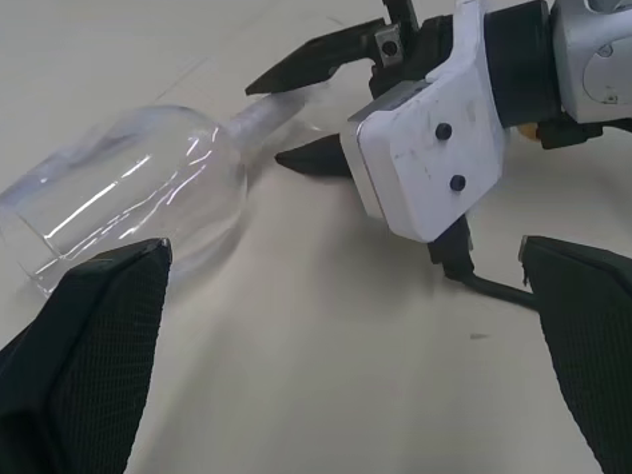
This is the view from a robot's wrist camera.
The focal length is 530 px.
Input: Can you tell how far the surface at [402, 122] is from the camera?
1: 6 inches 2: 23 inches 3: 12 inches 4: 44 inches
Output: 1
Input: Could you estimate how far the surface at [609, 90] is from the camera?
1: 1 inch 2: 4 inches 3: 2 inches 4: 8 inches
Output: 4
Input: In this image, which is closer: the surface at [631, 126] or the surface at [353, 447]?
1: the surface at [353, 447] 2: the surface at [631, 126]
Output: 1
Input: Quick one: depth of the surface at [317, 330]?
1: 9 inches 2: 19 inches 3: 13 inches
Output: 1
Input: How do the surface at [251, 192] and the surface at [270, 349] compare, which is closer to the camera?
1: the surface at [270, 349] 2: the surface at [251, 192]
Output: 1
